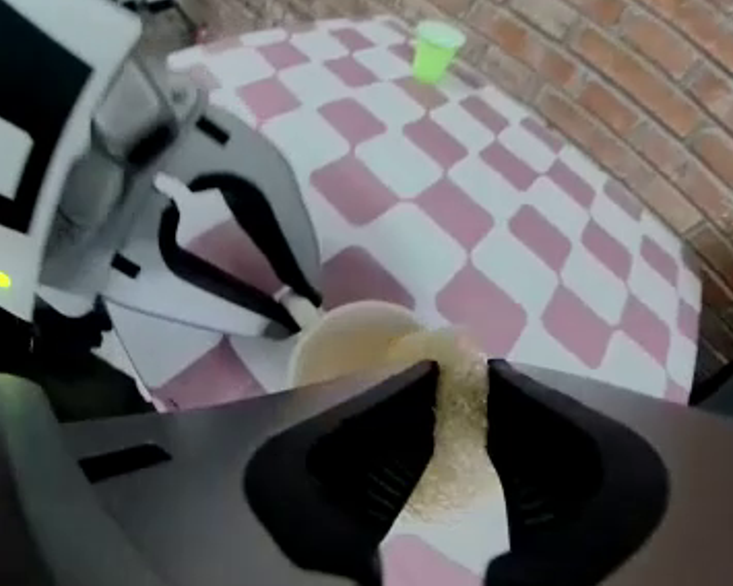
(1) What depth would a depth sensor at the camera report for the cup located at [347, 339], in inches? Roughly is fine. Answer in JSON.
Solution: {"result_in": 7}
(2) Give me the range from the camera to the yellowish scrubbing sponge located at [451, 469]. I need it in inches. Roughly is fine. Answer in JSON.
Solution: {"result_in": 5}
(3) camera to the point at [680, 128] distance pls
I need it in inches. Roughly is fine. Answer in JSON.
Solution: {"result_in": 10}
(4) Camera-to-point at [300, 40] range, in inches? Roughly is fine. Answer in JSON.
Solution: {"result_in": 16}
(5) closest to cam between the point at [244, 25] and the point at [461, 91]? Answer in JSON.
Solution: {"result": "point at [461, 91]"}
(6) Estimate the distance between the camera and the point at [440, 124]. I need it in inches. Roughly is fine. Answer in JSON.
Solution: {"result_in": 15}
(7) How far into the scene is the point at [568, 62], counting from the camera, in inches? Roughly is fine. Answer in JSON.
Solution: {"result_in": 13}
